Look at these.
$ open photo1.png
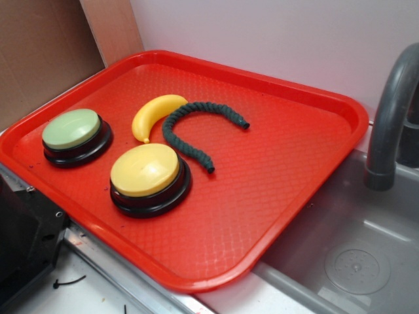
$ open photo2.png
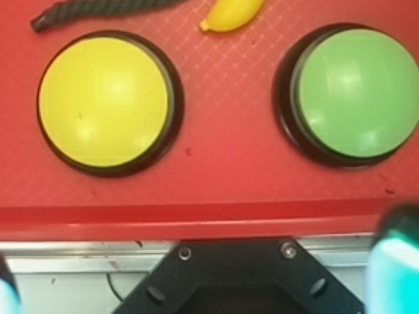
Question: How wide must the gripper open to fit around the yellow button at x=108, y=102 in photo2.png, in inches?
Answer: roughly 2.8 inches

